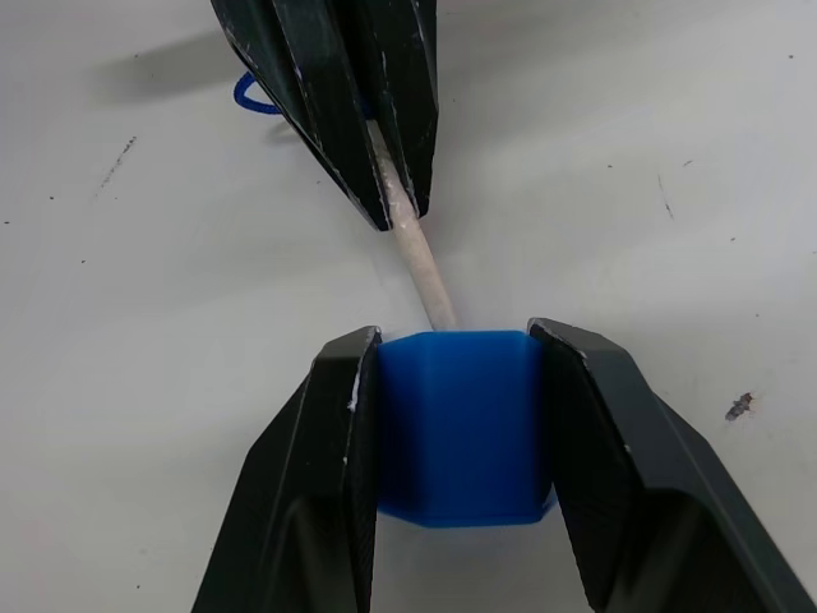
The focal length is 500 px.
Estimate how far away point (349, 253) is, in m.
0.11
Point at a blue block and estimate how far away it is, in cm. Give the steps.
Position in the image: (461, 418)
Edges: (461, 333), (465, 526)
Size in the image = √((465 - 461)² + (526 - 333)²) = 193 px
Real size ≈ 3.0 cm
Distance = focal length · real size / size in the image = 500 · 3.0 / 193 = 7.8 cm
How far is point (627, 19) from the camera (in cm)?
13.0
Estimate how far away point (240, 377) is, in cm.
10.4
